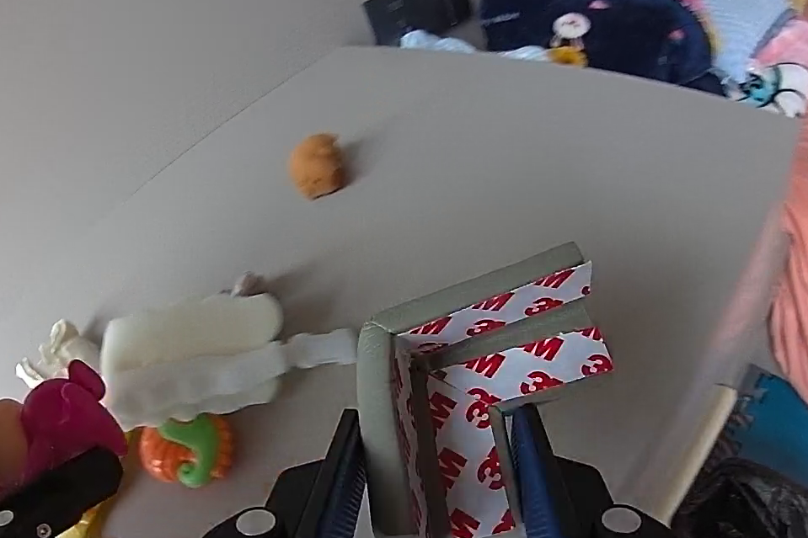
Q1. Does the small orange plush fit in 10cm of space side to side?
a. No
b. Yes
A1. b

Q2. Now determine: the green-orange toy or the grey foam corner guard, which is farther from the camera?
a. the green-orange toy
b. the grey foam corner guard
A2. a

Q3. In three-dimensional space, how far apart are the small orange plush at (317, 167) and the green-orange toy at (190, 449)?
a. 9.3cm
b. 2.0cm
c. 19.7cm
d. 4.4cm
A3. c

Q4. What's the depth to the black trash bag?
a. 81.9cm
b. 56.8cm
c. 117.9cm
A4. b

